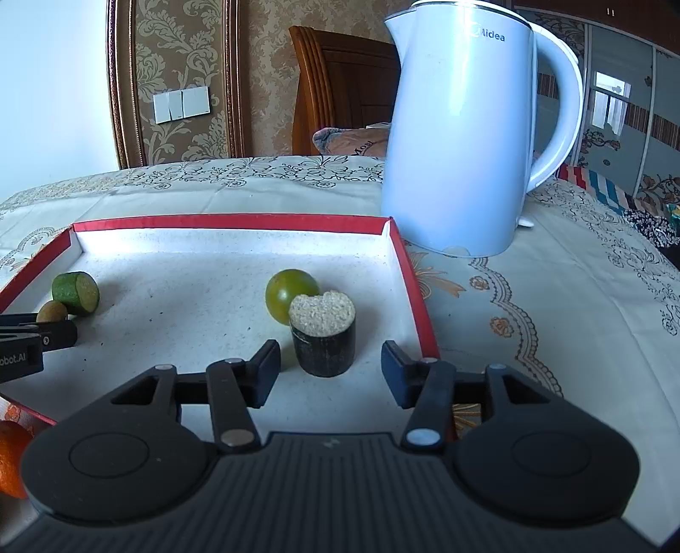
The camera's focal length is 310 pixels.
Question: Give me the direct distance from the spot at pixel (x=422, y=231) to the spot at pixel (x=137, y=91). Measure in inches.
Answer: 33.5 inches

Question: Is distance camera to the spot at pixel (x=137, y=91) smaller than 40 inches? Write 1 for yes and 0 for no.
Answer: 1

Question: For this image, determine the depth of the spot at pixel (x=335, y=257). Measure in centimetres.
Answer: 25.0 centimetres

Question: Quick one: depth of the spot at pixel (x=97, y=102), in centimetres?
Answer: 60.3 centimetres

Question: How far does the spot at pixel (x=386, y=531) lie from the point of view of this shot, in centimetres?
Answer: 3.4 centimetres

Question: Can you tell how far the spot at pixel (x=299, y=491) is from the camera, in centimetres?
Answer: 4.2 centimetres

